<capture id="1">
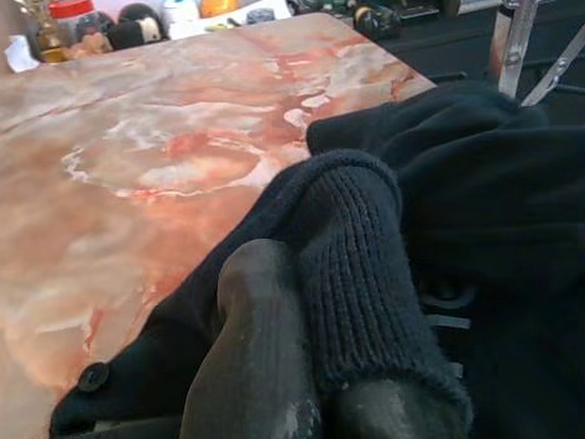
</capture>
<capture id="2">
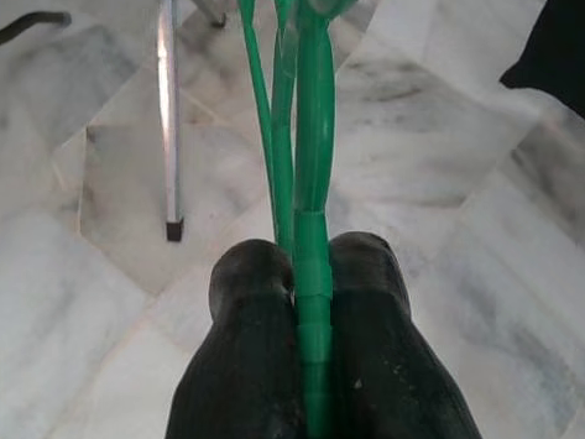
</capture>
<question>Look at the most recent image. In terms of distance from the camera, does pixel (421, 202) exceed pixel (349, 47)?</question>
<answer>No</answer>
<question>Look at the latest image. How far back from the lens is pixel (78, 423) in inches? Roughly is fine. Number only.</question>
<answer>25</answer>
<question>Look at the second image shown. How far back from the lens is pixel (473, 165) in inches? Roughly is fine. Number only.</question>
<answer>34</answer>
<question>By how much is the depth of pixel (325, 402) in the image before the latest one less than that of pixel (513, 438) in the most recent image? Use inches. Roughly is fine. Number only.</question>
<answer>24</answer>
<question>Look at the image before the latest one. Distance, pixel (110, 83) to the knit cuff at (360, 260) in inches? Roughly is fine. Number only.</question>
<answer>22</answer>
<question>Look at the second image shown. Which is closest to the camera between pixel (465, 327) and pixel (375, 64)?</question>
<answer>pixel (465, 327)</answer>
